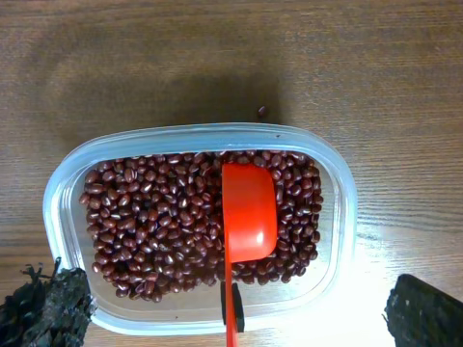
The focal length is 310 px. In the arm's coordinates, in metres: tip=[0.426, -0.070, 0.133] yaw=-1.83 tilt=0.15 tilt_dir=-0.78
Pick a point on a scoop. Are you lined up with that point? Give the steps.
Scoop: pixel (248, 188)
Going straight down, the gripper lands at: (233, 194)
Gap right in the picture ~ 0.007 m
Gap up in the picture ~ 0.003 m
Picture right, in the arm's axes = (cos(yaw), sin(yaw)) = (cos(-1.83), sin(-1.83)) = (-0.256, -0.967)
Picture up, in the arm's axes = (-sin(yaw), cos(yaw)) = (0.967, -0.256)
Move = gap right * picture right + gap up * picture up = 0.007 * (-0.256, -0.967) + 0.003 * (0.967, -0.256) = (0.001, -0.008) m
New position = tip + move = (0.426, -0.070) + (0.001, -0.008) = (0.427, -0.078) m
Distance to move = sqrt(0.001**2 + (-0.008)**2) = 0.008 m
Lined up (within 0.02 m)? 0.008 < 0.02, so yes
